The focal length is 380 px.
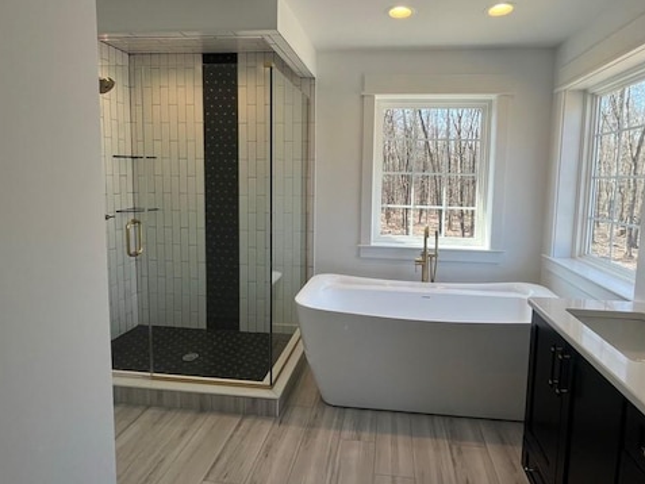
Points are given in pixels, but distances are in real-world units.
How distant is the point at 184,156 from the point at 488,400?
2.83 metres

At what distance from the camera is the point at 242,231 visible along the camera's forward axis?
3191 millimetres

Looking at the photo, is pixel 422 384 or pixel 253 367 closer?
pixel 422 384

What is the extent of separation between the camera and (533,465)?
170 centimetres

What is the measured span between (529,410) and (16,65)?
2.18 metres

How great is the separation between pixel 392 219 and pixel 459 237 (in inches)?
23.9

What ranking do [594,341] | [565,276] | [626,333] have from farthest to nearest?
[565,276], [626,333], [594,341]

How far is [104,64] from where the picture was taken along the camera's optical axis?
2858 mm

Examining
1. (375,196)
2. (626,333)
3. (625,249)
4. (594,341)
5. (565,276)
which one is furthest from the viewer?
(375,196)

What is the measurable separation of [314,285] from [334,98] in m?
1.58

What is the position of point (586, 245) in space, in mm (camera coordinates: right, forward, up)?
(1986, 2701, -22)

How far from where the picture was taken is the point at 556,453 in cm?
147

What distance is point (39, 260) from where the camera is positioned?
860 millimetres

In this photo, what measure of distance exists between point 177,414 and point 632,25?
11.3 feet

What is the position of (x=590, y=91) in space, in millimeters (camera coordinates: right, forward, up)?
(1957, 2536, 1102)

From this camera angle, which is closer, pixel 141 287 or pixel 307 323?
pixel 307 323

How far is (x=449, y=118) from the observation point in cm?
316

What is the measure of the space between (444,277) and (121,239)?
2.68 m

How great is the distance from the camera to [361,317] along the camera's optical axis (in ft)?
7.48

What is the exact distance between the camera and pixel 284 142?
2990 mm

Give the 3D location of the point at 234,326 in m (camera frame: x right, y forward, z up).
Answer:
(-0.72, 3.34, -0.70)

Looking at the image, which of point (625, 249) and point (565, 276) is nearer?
point (625, 249)

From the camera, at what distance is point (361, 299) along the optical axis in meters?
3.04
